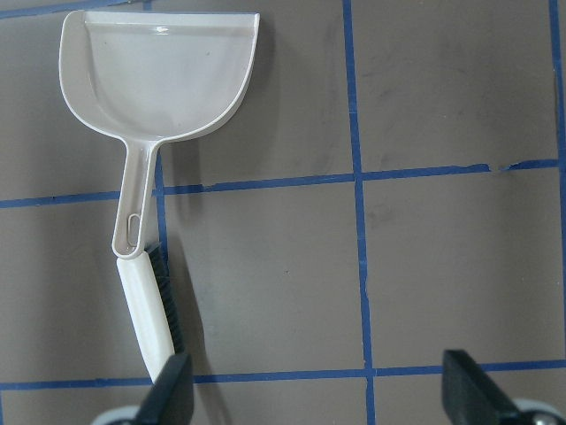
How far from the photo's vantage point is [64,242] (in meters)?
0.517

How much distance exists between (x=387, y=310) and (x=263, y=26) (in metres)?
0.374

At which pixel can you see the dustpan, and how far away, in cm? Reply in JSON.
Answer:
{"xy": [160, 76], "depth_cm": 50.1}

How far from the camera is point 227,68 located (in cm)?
49.4

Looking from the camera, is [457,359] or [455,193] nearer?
[457,359]

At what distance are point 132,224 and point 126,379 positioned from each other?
21.5 centimetres

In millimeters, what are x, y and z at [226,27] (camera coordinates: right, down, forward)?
(-74, -219, 491)

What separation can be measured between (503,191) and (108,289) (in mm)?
497

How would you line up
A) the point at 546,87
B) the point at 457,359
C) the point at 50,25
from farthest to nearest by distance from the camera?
1. the point at 50,25
2. the point at 546,87
3. the point at 457,359

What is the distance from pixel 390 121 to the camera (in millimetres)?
486

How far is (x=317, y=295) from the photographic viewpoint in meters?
0.499

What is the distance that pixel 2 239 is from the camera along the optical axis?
1.713 ft

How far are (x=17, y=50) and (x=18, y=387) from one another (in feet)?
1.418

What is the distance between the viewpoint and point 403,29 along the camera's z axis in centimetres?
48.1

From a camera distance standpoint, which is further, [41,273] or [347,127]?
[41,273]

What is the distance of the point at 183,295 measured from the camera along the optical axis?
51.0cm

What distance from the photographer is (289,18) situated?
1.604 ft

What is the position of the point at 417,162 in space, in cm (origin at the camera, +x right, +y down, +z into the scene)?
(15.4, -5.6, 48.5)
